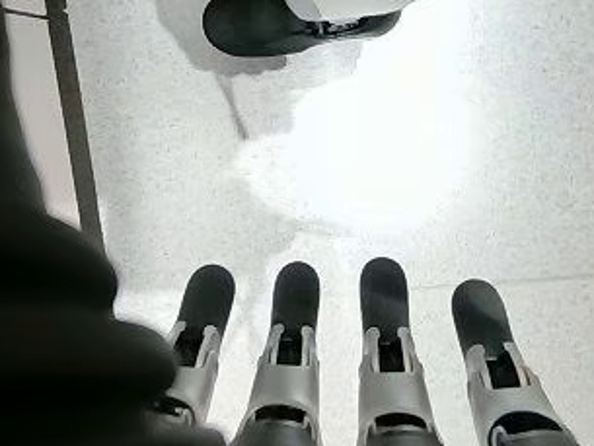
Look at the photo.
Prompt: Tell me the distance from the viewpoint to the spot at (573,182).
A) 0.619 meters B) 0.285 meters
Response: A

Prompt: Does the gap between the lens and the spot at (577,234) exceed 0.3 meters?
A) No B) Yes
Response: B

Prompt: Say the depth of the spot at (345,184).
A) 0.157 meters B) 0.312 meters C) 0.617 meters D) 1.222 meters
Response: C

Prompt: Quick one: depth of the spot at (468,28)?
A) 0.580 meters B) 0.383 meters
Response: A

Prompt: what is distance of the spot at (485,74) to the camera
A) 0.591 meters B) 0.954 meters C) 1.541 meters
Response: A

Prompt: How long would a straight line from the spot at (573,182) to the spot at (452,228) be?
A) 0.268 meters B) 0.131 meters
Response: B

